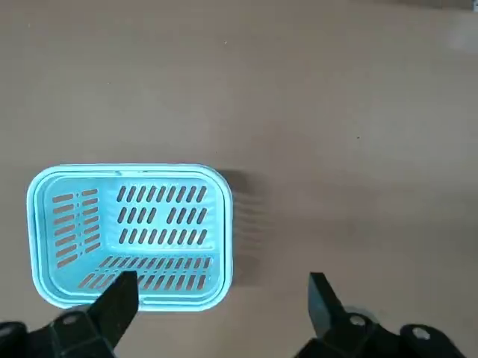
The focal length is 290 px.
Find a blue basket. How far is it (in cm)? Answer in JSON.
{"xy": [157, 220], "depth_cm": 63.0}
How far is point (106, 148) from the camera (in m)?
0.62
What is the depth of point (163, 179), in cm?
61.9
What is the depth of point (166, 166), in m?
0.44
